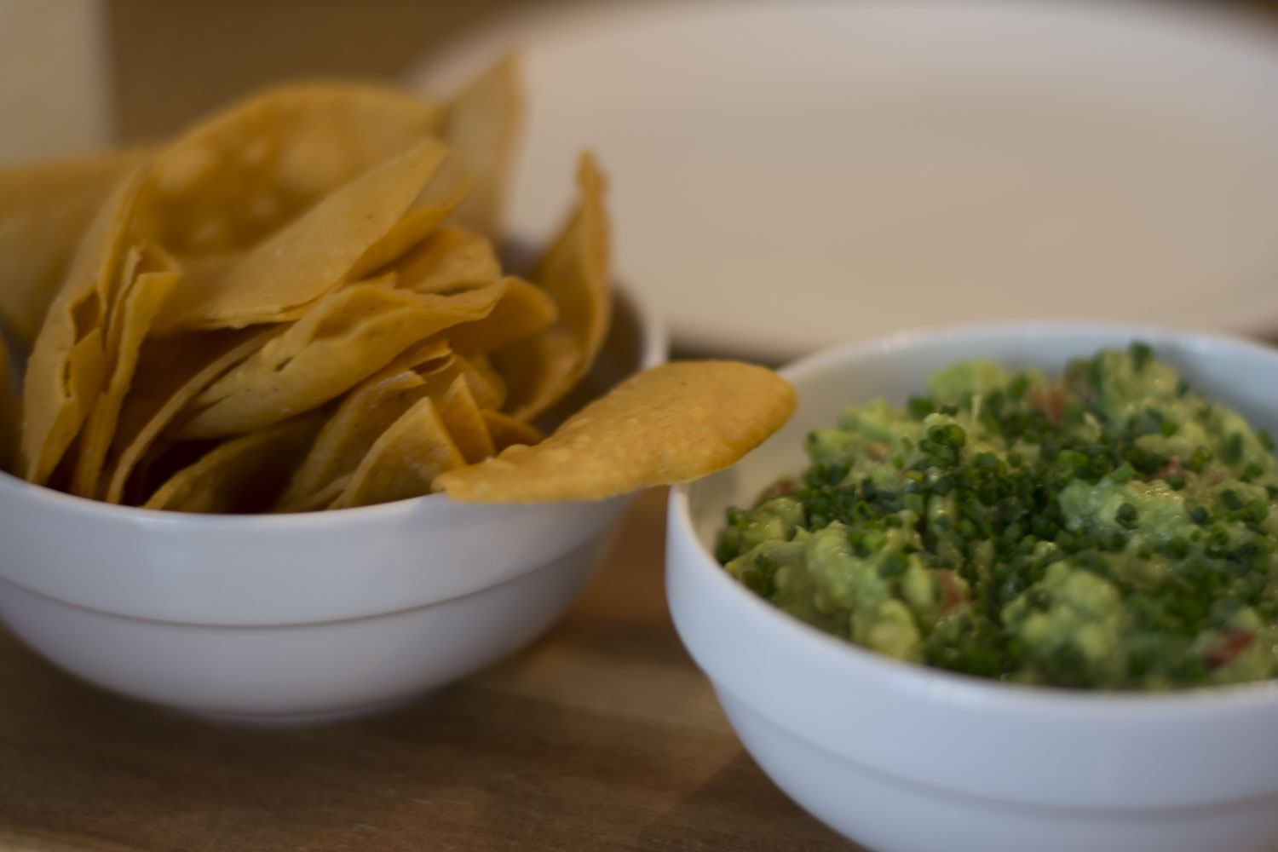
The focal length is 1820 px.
Along the viewing direction, how far away is the tortilla chip at (636, 435)? Roughly is fine.
It's roughly 13 in from the lens.
